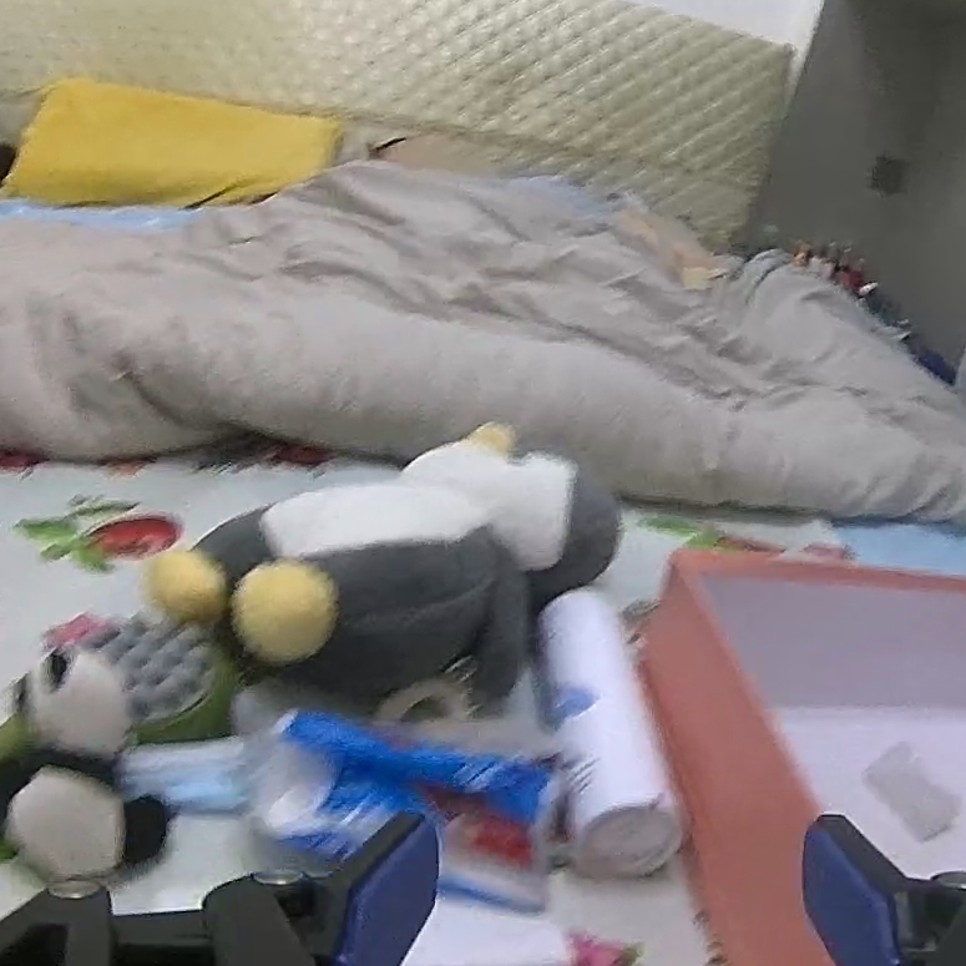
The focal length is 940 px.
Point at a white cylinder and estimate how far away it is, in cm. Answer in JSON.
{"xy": [621, 788], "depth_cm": 47.5}
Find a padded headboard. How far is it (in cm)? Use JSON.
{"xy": [662, 106], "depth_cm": 186.7}
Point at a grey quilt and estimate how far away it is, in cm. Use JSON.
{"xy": [378, 309], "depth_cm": 82.2}
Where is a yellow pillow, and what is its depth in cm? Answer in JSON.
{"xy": [101, 141], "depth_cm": 138.7}
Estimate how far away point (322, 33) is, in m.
1.582
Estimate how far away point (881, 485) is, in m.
0.946
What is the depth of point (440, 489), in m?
0.578
